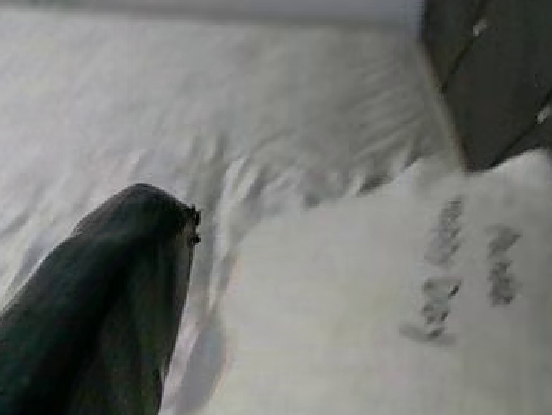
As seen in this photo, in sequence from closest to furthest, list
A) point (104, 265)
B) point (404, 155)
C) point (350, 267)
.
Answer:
point (104, 265)
point (350, 267)
point (404, 155)

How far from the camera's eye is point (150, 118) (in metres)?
0.927

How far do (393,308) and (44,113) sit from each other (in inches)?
27.83

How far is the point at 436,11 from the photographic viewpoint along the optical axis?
3.405ft

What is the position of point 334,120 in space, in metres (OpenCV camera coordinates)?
(0.089, -0.130, 0.928)

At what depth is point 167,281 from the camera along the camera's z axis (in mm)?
92

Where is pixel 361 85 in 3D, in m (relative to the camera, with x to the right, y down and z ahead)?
(0.141, -0.200, 1.020)

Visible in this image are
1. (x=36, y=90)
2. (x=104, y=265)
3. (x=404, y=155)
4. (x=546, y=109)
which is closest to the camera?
(x=104, y=265)

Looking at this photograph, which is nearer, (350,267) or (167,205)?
(167,205)

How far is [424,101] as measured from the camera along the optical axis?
3.198 feet

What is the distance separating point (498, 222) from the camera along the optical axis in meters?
0.451

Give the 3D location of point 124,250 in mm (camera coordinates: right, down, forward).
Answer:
(-18, 5, 78)

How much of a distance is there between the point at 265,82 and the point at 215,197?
314 millimetres

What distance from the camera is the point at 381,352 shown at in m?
0.362

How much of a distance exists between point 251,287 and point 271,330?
0.227ft

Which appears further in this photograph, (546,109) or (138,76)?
(138,76)

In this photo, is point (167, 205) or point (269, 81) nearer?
point (167, 205)

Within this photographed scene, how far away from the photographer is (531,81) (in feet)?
1.967

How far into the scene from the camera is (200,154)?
0.854 m

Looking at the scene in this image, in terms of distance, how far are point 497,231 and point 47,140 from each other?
0.645 m

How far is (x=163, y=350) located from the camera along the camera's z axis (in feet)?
0.307

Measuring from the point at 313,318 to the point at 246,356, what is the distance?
0.049m

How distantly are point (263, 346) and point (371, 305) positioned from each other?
7.4 cm
